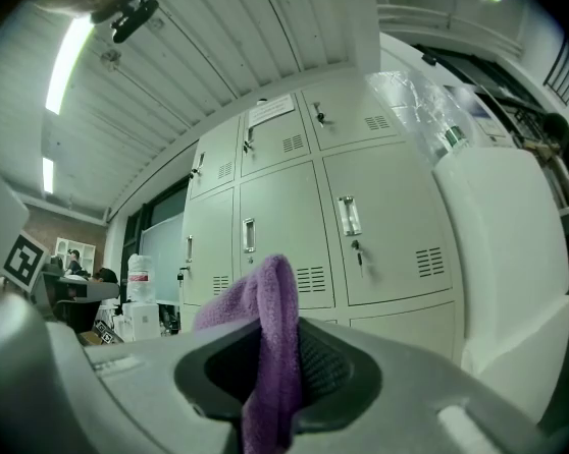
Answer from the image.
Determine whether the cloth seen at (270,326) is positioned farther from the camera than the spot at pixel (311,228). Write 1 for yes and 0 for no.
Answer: 0
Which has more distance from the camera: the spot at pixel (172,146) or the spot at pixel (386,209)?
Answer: The spot at pixel (172,146)
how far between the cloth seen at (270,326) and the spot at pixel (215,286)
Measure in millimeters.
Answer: 466 mm
